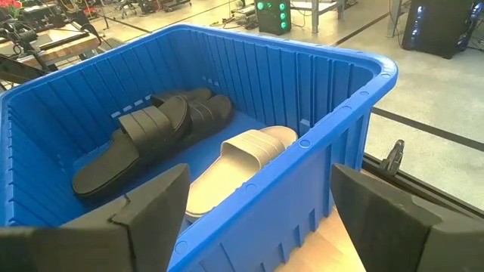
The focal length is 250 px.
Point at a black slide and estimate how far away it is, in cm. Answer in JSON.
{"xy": [155, 125], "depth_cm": 46.9}
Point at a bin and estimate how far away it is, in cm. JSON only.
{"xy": [308, 87], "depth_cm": 40.7}
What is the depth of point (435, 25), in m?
2.132
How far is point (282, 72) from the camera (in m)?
0.436
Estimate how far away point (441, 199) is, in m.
0.342
